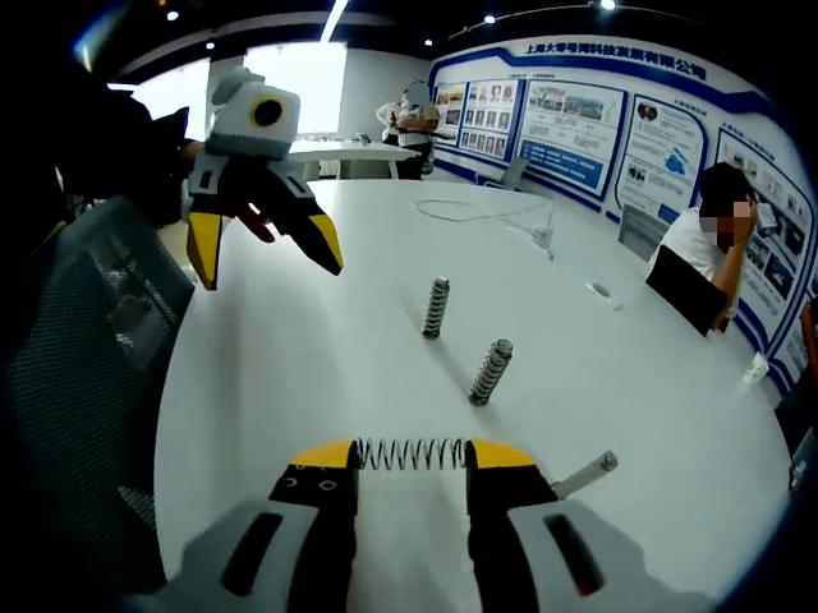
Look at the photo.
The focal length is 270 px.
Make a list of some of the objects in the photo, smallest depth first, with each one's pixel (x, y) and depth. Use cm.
1. metal rod: [607, 462]; 9.8 cm
2. blue white poster: [569, 132]; 171.5 cm
3. blue white poster: [488, 118]; 258.2 cm
4. blue white poster: [449, 100]; 313.0 cm

